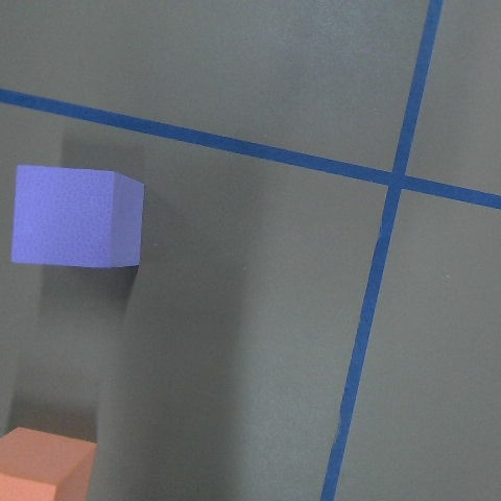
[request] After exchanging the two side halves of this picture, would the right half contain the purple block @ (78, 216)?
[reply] Yes
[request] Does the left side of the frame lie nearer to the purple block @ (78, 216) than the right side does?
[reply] Yes
